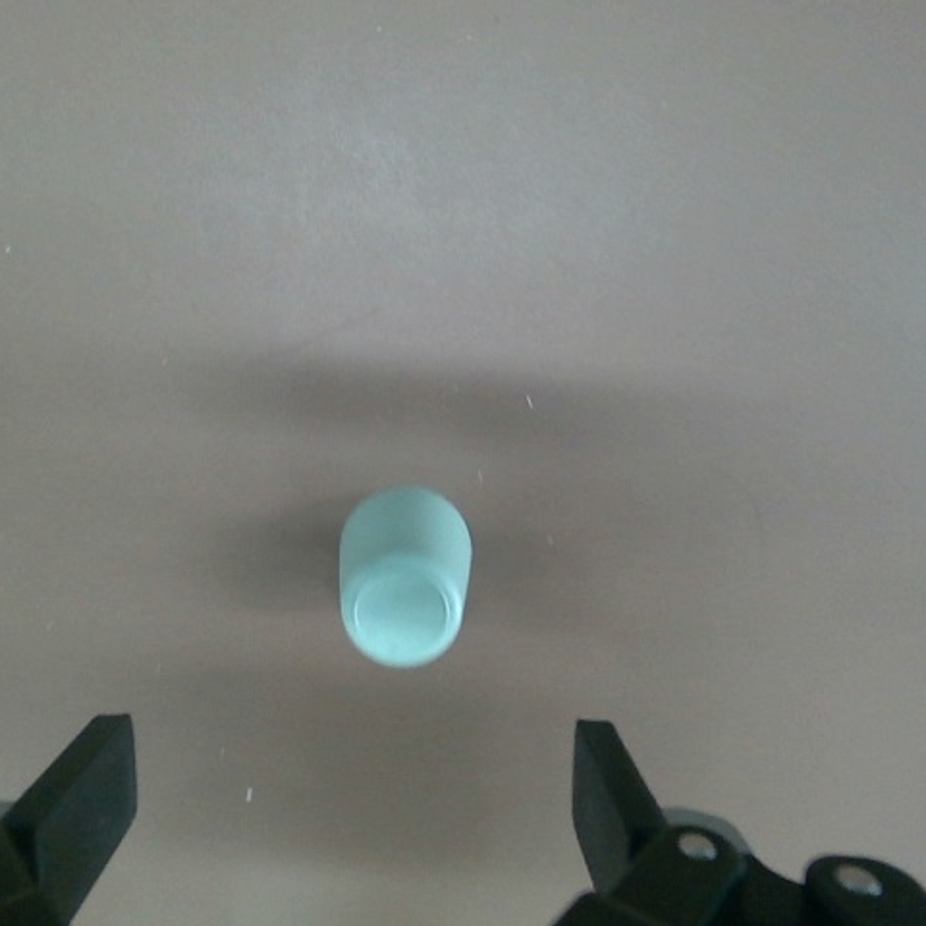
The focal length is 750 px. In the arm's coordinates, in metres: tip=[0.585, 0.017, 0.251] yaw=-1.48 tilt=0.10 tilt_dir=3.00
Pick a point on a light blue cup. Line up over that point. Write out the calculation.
Light blue cup: pixel (404, 548)
Where the gripper would land: (397, 477)
Gap right in the picture ≈ 0.006 m
Gap up in the picture ≈ -0.017 m
Picture right, in the arm's axes = (cos(yaw), sin(yaw)) = (cos(-1.48), sin(-1.48)) = (0.091, -0.996)
Picture up, in the arm's axes = (-sin(yaw), cos(yaw)) = (0.996, 0.091)
Move = gap right · picture right + gap up · picture up = 0.006 · (0.091, -0.996) + (-0.017) · (0.996, 0.091) = (-0.016, -0.008) m
New position = tip + move = (0.585, 0.017) + (-0.016, -0.008) = (0.569, 0.009) m
Distance to move = √((-0.016)² + (-0.008)²) = 0.018 m
Lined up before the move (within 0.02 m)? 0.018 < 0.02, so yes
